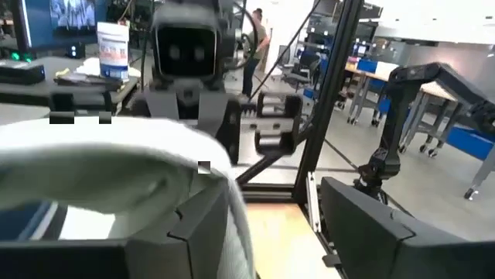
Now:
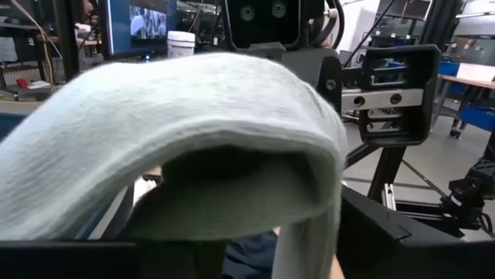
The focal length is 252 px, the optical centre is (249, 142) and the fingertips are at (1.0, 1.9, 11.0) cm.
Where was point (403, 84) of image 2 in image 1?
[283, 115]
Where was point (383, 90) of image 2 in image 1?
[270, 118]
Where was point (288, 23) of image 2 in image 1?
[207, 62]
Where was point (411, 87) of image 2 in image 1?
[288, 117]
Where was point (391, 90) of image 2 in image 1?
[275, 119]
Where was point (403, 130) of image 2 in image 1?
[282, 145]
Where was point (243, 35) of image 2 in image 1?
[170, 67]
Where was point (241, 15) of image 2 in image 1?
[169, 53]
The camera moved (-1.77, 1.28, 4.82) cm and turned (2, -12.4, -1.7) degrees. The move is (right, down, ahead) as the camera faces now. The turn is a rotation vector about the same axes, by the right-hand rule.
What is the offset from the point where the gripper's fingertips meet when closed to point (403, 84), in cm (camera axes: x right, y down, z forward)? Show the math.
In image 1: (283, 115)
Lens distortion: small
Corrected for the turn = (283, 115) rotated by (-2, 12.4, 1.7) degrees = (342, 125)
Parallax in x = 342 - 403 = -61 px
Pixels from centre = 342 - 249 = 93 px
Depth = (focal length × move right - pixels from centre × move ahead) / parallax = (252 × (-1.77) - 93 × 4.82) / (-61) = (-446.04 - 448.26) / (-61) = -894.3 / (-61) = 14.7 cm
Right of the camera = (x - centre x) × depth / focal length = (403 - 249) × 14.7 / 252 = 9.0 cm
Down from the camera = (y - centre y) × depth / focal length = (84 - 142) × 14.7 / 252 = -3.4 cm
From the fingertips = (right, down, depth) - fingertips = (9.0, -3.4, 14.7) - (1.0, 1.9, 11.0) = (8.0, -5.3, 3.7) cm
Is that point where the fingertips would close? no
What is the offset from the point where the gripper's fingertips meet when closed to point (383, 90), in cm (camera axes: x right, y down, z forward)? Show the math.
In image 1: (270, 118)
Lens distortion: small
Corrected for the turn = (270, 118) rotated by (-2, 12.4, 1.7) degrees = (327, 128)
Parallax in x = 327 - 383 = -56 px
Pixels from centre = 327 - 249 = 78 px
Depth = (focal length × move right - pixels from centre × move ahead) / parallax = (252 × (-1.77) - 78 × 4.82) / (-56) = (-446.04 - 375.96) / (-56) = -822 / (-56) = 14.7 cm
Right of the camera = (x - centre x) × depth / focal length = (383 - 249) × 14.7 / 252 = 7.8 cm
Down from the camera = (y - centre y) × depth / focal length = (90 - 142) × 14.7 / 252 = -3.0 cm
From the fingertips = (right, down, depth) - fingertips = (7.8, -3.0, 14.7) - (1.0, 1.9, 11.0) = (6.8, -4.9, 3.7) cm
Is that point where the fingertips would close? no
